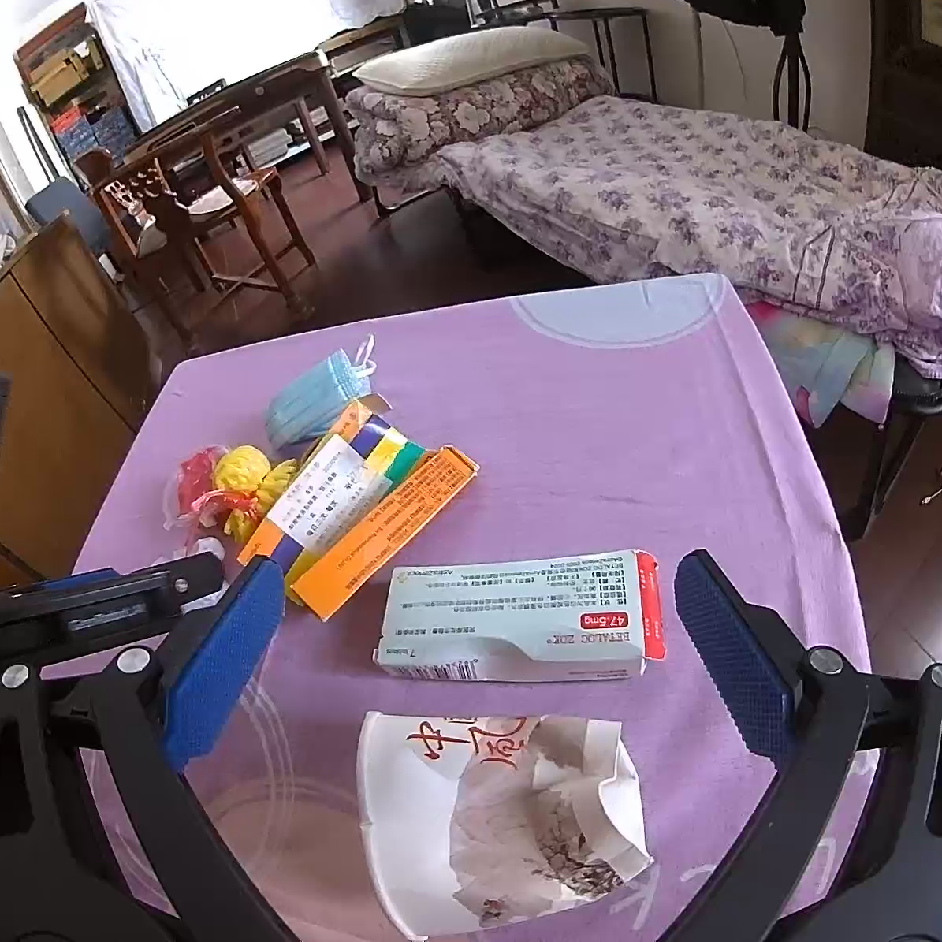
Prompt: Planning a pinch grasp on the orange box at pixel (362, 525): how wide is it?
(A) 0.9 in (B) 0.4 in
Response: A

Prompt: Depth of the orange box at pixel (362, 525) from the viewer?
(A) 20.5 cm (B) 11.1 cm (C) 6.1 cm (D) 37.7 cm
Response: A

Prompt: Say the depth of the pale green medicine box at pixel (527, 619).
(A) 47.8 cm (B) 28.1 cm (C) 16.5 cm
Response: C

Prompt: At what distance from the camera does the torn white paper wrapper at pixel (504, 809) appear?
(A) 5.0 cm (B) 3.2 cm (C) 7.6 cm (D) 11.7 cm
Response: D

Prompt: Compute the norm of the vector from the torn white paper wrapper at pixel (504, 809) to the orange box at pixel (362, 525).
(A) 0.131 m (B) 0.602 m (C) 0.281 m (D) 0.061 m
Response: A

